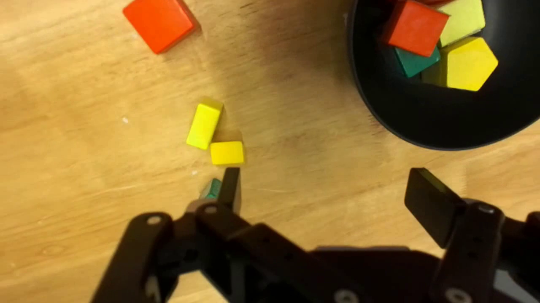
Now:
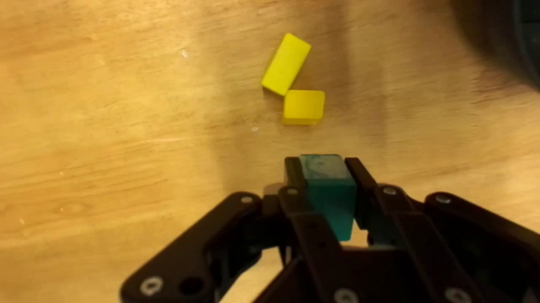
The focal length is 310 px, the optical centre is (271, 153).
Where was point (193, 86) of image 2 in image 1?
[137, 144]
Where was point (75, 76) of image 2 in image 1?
[40, 146]
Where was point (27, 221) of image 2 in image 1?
[17, 263]
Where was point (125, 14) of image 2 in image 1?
[72, 95]
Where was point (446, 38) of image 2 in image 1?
[339, 86]
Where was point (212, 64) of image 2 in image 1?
[149, 126]
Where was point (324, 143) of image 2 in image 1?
[254, 178]
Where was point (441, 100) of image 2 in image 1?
[345, 134]
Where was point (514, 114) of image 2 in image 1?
hidden
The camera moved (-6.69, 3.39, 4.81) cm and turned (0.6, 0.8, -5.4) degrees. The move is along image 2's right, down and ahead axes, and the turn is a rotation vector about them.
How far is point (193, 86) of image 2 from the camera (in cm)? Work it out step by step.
Match in image 1: (137, 144)
Lens distortion: small
With the camera's turn undone = (137, 144) rotated by (-0.6, -0.8, 5.4) degrees = (133, 134)
Disparity in x = 133 - 193 = -60 px
Pixels from centre = 133 - 271 = -138 px
Depth = (focal length * move right - pixels from centre * move ahead) / disparity = (310 * (-6.69) - (-138) * 4.81) / (-60) = (-2073.9 - (-663.78)) / (-60) = -1410.12 / (-60) = 23.5 cm
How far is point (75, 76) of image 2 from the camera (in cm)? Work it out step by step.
Match in image 1: (40, 146)
Lens distortion: small
With the camera's turn undone = (40, 146) rotated by (-0.6, -0.8, 5.4) degrees = (35, 127)
Disparity in y = 127 - 76 = 51 px
Pixels from centre = 127 - 153 = -26 px
Depth = (focal length * move down - pixels from centre * move ahead) / disparity = (310 * 3.39 - (-26) * 4.81) / 51 = (1050.9 - (-125.06)) / 51 = 1175.96 / 51 = 23.1 cm
